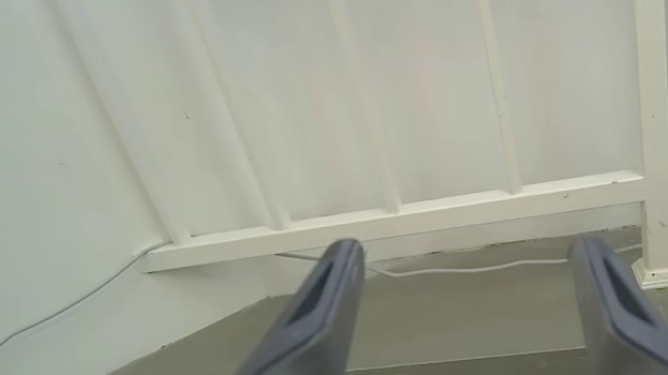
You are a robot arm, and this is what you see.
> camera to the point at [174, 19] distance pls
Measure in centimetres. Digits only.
93.8
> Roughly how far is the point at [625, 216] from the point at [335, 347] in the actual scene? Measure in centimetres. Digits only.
96.8
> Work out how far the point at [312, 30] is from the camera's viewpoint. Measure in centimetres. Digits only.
90.2
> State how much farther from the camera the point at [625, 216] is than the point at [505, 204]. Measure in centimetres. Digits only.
14.8
